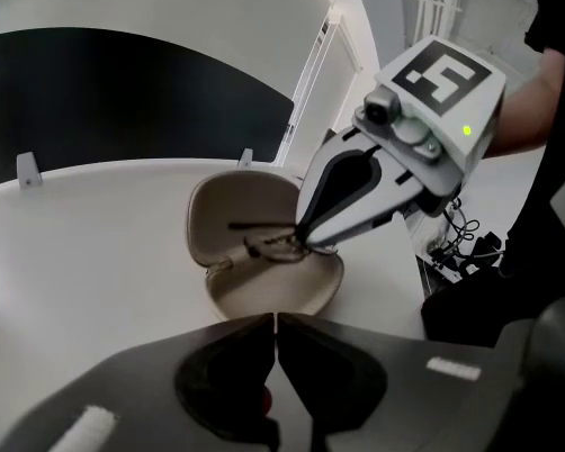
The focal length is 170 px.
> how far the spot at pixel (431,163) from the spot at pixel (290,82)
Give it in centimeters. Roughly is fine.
97
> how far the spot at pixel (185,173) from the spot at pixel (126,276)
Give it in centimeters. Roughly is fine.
28
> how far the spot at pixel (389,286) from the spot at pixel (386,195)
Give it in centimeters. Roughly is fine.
24
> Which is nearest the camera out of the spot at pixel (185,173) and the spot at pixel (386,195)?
spot at pixel (386,195)
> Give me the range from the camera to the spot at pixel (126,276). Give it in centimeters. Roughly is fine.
12
